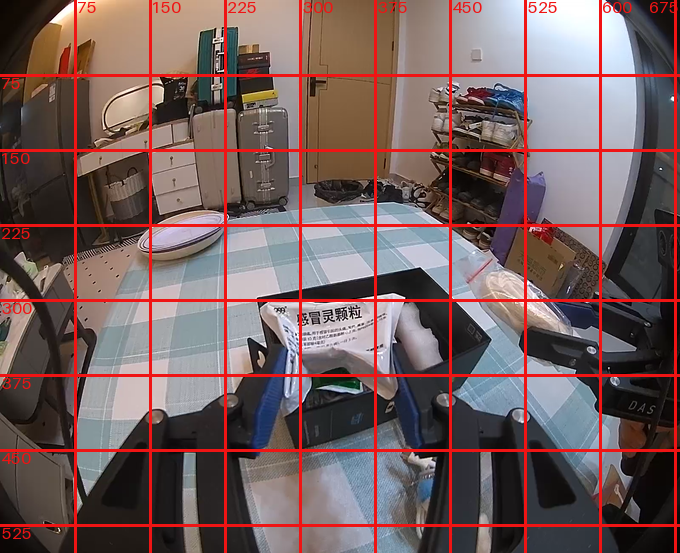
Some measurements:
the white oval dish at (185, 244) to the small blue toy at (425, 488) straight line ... 453 mm
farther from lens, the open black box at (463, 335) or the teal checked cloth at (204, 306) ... The teal checked cloth
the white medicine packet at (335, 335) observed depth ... 129 mm
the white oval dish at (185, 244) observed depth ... 383 mm
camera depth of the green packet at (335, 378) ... 128 mm
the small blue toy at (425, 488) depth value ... 121 mm
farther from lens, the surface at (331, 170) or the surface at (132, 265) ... The surface at (331, 170)
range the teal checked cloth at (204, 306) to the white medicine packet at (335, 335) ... 259 mm
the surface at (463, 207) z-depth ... 1684 mm
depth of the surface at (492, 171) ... 1204 mm
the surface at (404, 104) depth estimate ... 2028 mm
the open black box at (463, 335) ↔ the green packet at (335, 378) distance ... 154 mm
